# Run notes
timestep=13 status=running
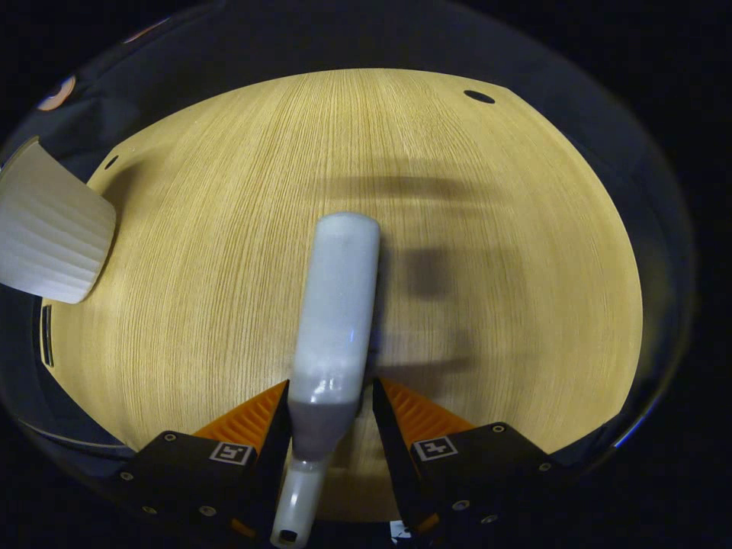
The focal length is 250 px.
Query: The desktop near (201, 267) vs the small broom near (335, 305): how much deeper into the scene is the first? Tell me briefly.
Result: Roughly 5.5 cm.
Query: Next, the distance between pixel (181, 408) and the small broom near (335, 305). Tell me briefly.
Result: 17.4 cm or so.
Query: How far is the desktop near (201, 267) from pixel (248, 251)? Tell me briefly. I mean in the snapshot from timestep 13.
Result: It comes to 4.8 cm.
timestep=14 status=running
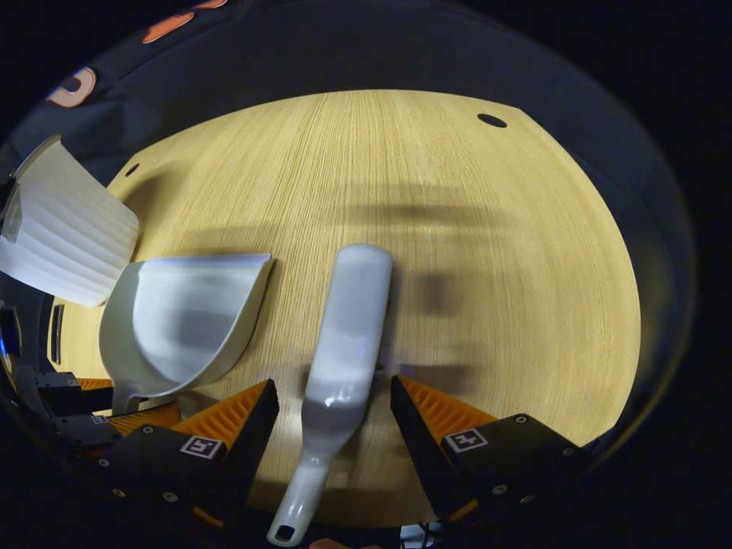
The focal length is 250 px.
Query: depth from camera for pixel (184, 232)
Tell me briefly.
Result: It's roughly 22.7 cm from the lens.
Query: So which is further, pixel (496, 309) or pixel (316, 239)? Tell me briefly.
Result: Pixel (316, 239), it's more distant.
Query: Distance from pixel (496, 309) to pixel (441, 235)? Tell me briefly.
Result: I'd say 8.5 cm.
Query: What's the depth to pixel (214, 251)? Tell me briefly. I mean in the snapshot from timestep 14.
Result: Pixel (214, 251) sits about 21.2 cm away.
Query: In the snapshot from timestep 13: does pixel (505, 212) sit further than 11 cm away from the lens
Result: Yes
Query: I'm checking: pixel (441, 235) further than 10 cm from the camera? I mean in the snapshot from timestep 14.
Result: Yes
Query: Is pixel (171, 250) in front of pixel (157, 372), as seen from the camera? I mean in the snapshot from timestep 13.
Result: No
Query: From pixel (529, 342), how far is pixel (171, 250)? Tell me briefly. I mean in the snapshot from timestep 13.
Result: I get 32.9 cm.
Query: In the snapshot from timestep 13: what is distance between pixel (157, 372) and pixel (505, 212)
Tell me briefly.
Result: Roughly 35.3 cm.
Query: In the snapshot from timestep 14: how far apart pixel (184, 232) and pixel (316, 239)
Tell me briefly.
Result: They're about 17.1 cm apart.
